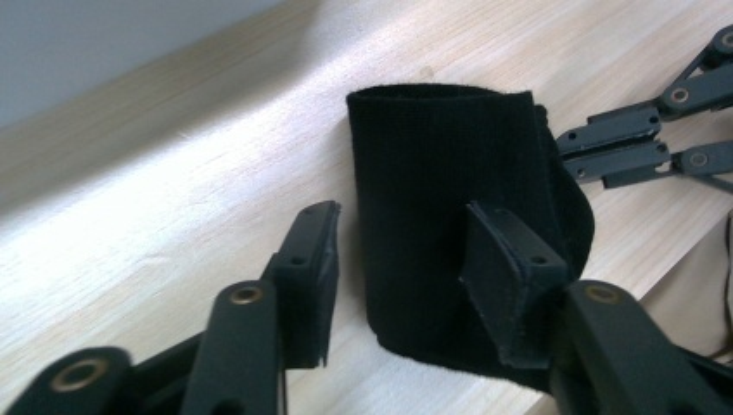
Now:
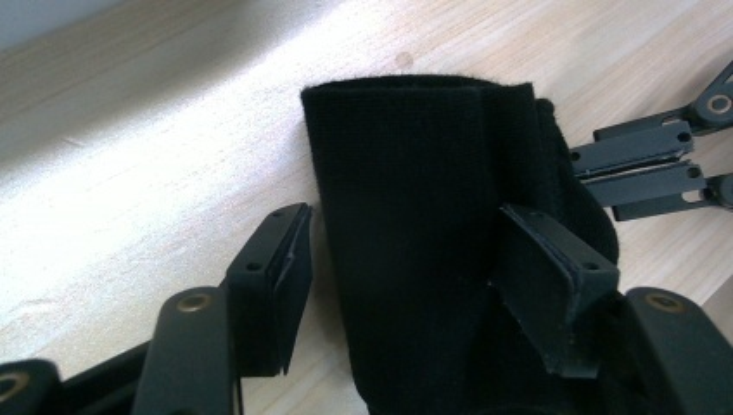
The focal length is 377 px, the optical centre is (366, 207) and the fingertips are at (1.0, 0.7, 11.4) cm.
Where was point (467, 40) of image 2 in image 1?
[476, 57]
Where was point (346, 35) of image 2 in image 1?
[382, 53]
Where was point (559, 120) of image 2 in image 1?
[550, 120]
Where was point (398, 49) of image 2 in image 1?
[422, 64]
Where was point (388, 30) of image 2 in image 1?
[414, 49]
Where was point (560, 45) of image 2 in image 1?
[551, 60]
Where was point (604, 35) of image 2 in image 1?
[585, 52]
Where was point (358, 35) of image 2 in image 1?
[391, 53]
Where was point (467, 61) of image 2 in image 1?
[476, 73]
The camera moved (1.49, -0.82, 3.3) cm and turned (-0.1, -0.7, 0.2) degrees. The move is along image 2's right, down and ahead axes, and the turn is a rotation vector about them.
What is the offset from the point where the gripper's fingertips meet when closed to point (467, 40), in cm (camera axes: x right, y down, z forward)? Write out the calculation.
In image 1: (476, 57)
Lens distortion: small
Corrected for the turn = (476, 57) rotated by (0.1, 0.7, -0.2) degrees = (481, 55)
Shift in y = 55 − 40 = 15 px
Pixels from centre = 55 − 207 = -152 px
Depth = (focal length × move down − pixels from centre × move ahead) ÷ shift = (377 × (-0.82) − (-152) × 3.3) ÷ 15 = (-309.14 − (-501.6)) ÷ 15 = 192.46 ÷ 15 = 12.8 cm
Right of the camera = (x − centre x) × depth ÷ focal length = (467 − 366) × 12.8 ÷ 377 = 3.4 cm
Down from the camera = (y − centre y) × depth ÷ focal length = (40 − 207) × 12.8 ÷ 377 = -5.7 cm
Offset = (right, down, depth) − fingertips = (3.4, -5.7, 12.8) − (1.0, 0.7, 11.4) = (2.4, -6.4, 1.4) cm
Between the fingers? no
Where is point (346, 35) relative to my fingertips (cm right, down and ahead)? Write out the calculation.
In image 1: (382, 53)
Lens distortion: small
Corrected for the turn = (382, 53) rotated by (0.1, 0.7, -0.2) degrees = (386, 52)
Shift in x = 386 − 346 = 40 px
Pixels from centre = 386 − 366 = 20 px
Depth = (focal length × move right − pixels from centre × move ahead) ÷ shift = (377 × 1.49 − 20 × 3.3) ÷ 40 = (561.73 − 66) ÷ 40 = 495.73 ÷ 40 = 12.4 cm
Right of the camera = (x − centre x) × depth ÷ focal length = (346 − 366) × 12.4 ÷ 377 = -0.7 cm
Down from the camera = (y − centre y) × depth ÷ focal length = (35 − 207) × 12.4 ÷ 377 = -5.7 cm
Offset = (right, down, depth) − fingertips = (-0.7, -5.7, 12.4) − (1.0, 0.7, 11.4) = (-1.7, -6.4, 1.0) cm
Between the fingers? no
